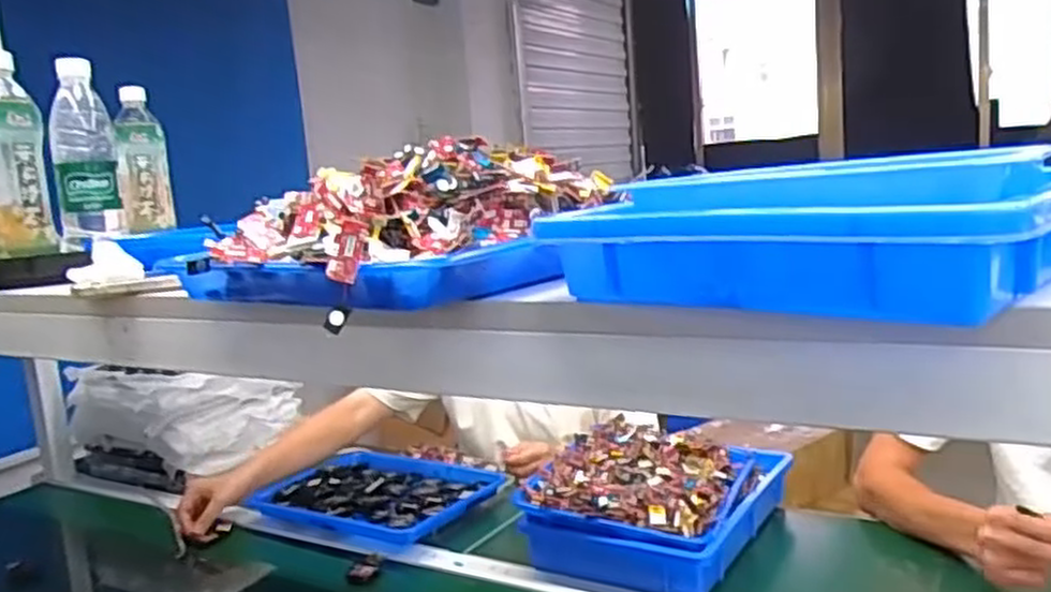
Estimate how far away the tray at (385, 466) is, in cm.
126.3
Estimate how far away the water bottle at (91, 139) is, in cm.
88.9
